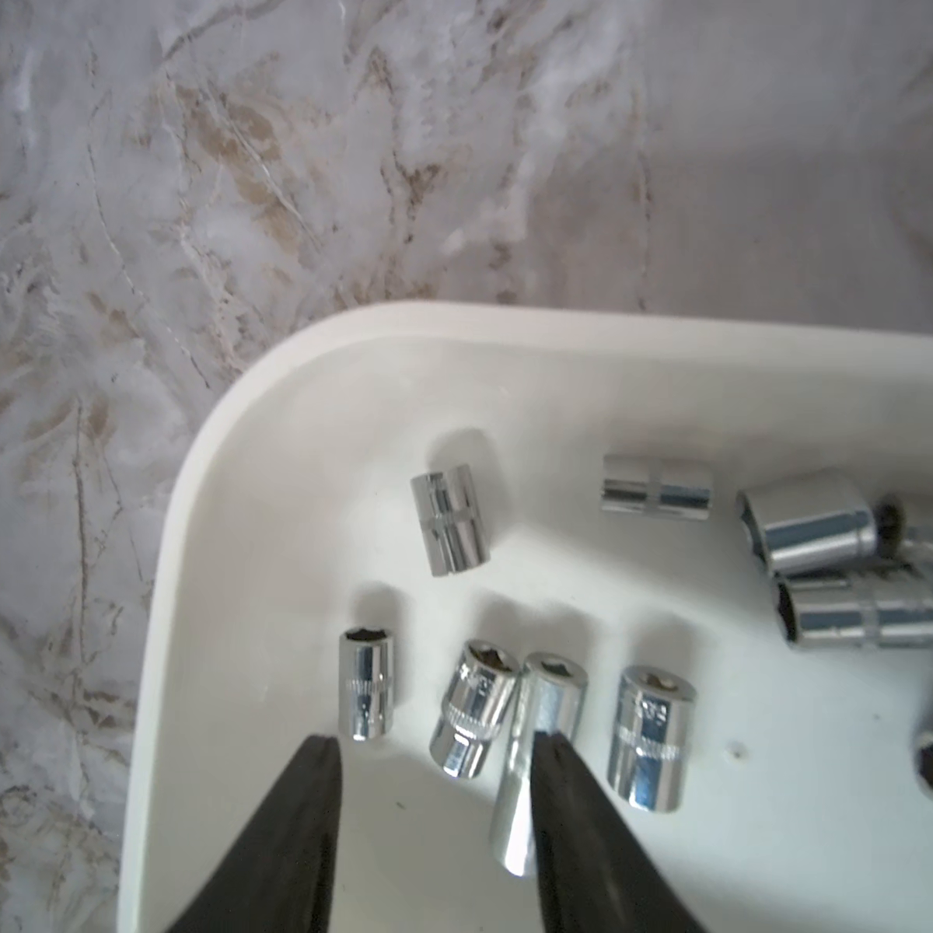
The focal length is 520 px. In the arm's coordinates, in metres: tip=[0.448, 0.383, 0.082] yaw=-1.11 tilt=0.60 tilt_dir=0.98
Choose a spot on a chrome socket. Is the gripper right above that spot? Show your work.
Chrome socket: at (482, 685)
Spot straight below the gripper: (495, 678)
Error right in the image ≈ -0.004 m
Error up in the image ≈ -0.001 m
Image right, in the arm's axes = (cos(yaw), sin(yaw)) = (cos(-1.11), sin(-1.11)) = (0.445, -0.896)
Image up, in the arm's axes = (-sin(yaw), cos(yaw)) = (0.896, 0.445)
Move = error right * image right + error up * image up = -0.004 * (0.445, -0.896) + (-0.001) * (0.896, 0.445) = (-0.003, 0.003) m
Target = tip + move = (0.448, 0.383) + (-0.003, 0.003) = (0.445, 0.386) m
Distance to move = sqrt((-0.003)^2 + 0.003^2) = 0.004 m
Lined up (within 0.02 m)? 0.004 < 0.02, so yes
